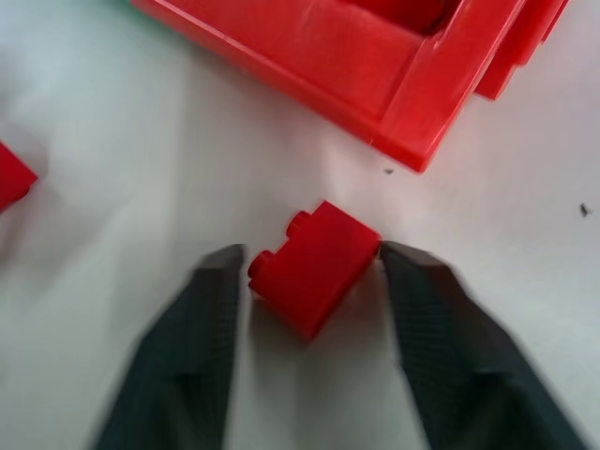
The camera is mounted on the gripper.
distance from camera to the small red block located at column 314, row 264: 10 centimetres
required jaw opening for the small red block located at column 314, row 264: 2 centimetres
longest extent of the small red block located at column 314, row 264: 3 centimetres
